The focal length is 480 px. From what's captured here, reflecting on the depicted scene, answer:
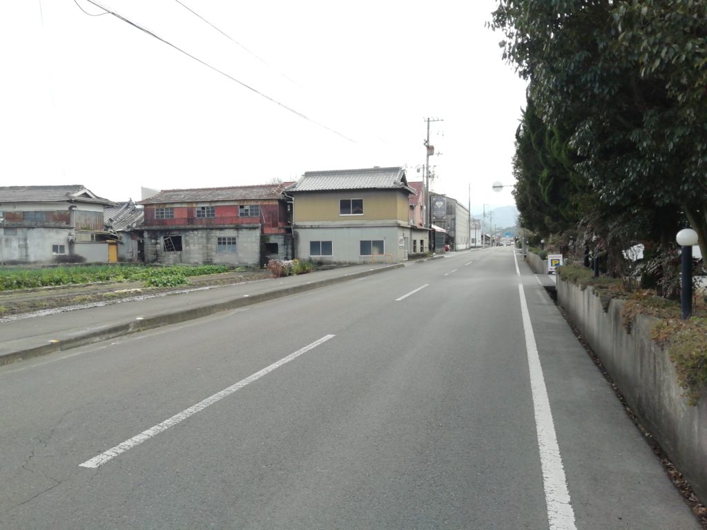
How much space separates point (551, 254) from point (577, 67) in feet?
58.8

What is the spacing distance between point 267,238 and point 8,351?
32.3 meters

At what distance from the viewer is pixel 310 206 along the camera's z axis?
3806 cm

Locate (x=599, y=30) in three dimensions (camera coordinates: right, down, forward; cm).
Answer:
(272, -260, 533)

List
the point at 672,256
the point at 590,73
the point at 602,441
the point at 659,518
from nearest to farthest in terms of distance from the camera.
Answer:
the point at 659,518
the point at 602,441
the point at 590,73
the point at 672,256

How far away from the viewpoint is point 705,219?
5.73 metres

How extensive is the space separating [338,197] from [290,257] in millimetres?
6323

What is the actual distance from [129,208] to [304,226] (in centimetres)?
2908

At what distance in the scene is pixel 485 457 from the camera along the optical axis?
3.71m

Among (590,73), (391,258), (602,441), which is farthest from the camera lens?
(391,258)

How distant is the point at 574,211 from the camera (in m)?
11.3

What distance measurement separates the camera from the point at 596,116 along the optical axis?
5770mm

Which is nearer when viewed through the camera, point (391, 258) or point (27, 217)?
point (391, 258)

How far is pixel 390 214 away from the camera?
36500mm

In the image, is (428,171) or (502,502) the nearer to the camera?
(502,502)

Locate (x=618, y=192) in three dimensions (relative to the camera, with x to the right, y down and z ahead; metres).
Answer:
(3.28, -0.90, 5.96)

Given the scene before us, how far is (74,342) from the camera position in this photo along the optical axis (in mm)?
7879

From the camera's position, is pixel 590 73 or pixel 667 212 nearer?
pixel 590 73

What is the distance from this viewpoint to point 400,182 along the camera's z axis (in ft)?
120

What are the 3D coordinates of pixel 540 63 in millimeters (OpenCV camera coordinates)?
(2196, -2367, 5664)

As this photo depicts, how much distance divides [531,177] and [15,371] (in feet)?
50.4

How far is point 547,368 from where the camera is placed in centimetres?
638

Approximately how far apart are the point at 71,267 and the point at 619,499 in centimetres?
3589
